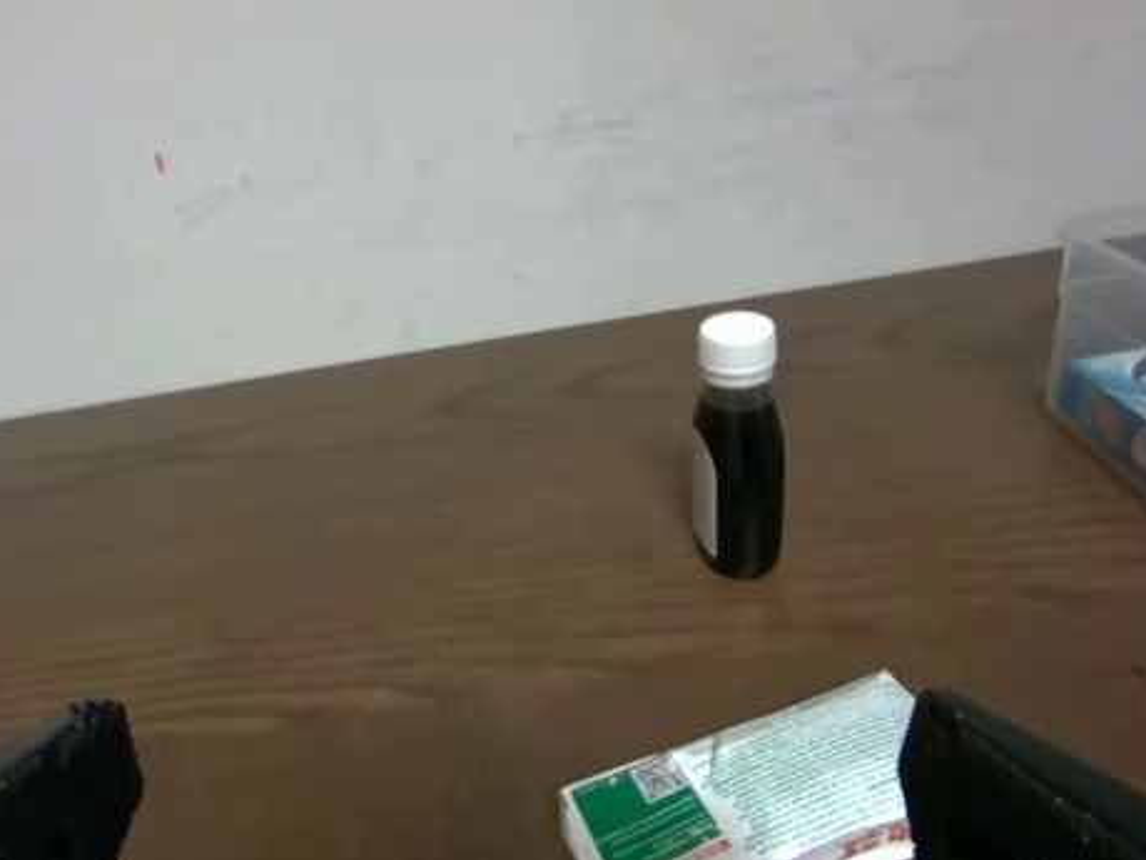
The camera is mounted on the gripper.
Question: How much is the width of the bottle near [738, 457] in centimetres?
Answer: 3 cm

